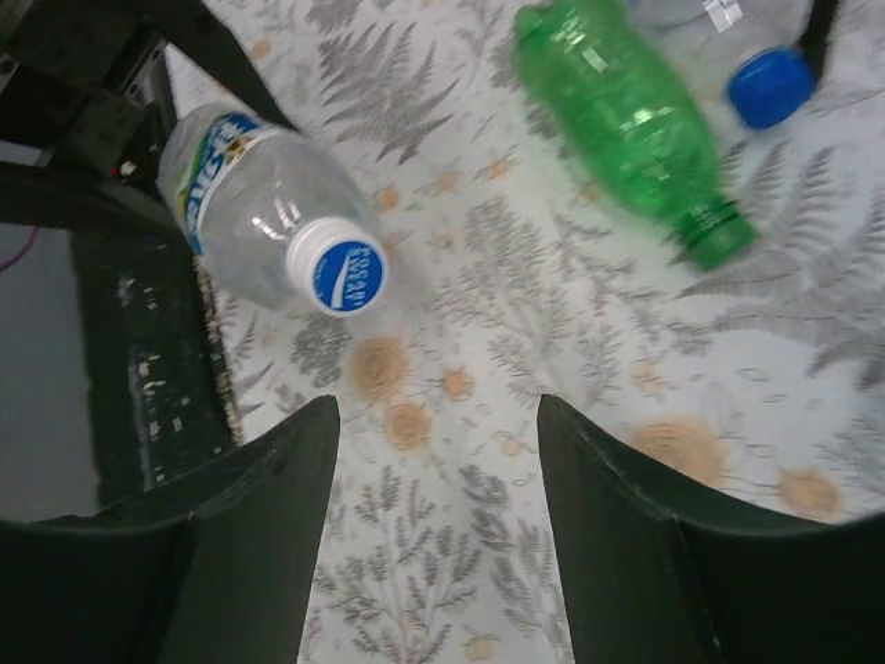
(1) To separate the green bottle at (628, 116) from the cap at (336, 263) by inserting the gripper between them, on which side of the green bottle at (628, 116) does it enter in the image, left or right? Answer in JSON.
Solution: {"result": "left"}
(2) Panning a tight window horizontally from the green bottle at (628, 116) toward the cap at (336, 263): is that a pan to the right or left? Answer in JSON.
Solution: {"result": "left"}
